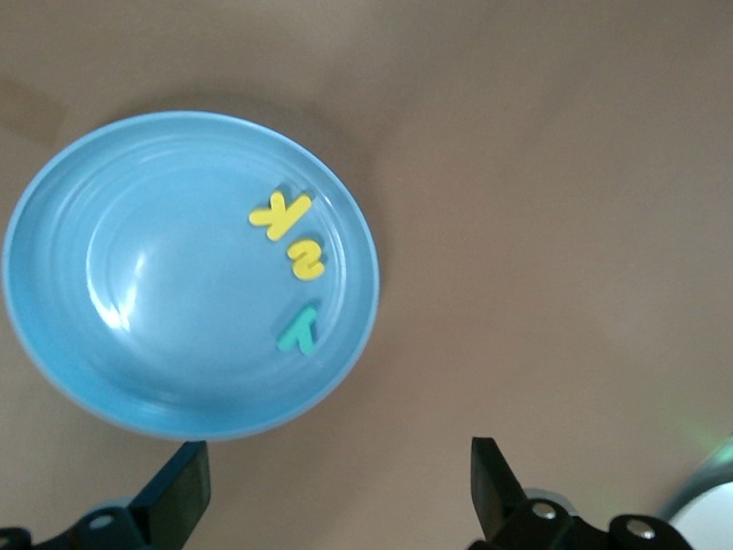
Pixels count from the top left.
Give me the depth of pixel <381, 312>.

308 millimetres.

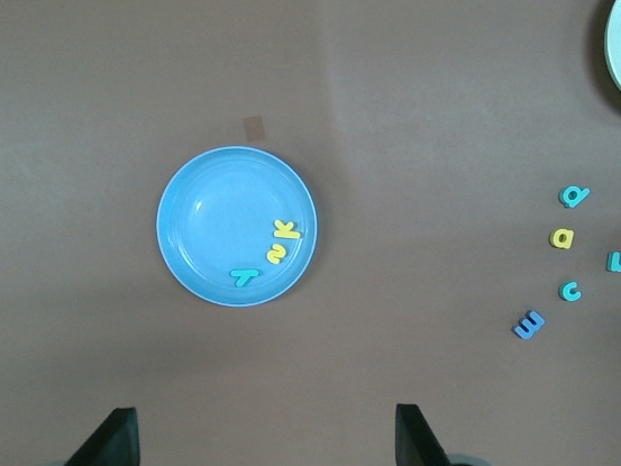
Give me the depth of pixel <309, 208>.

541 millimetres.

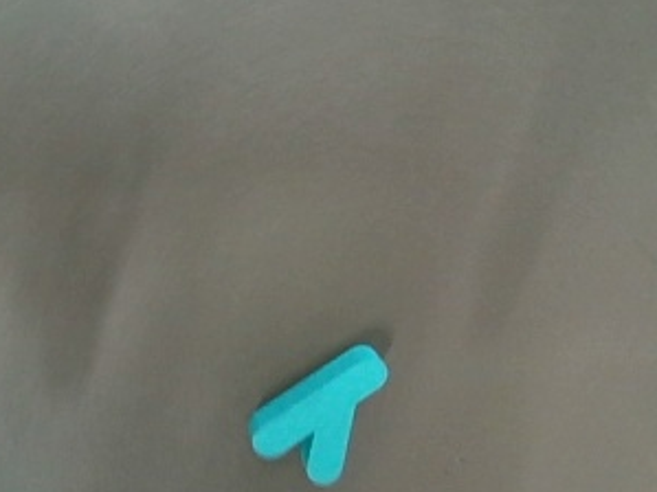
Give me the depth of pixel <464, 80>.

190 millimetres.

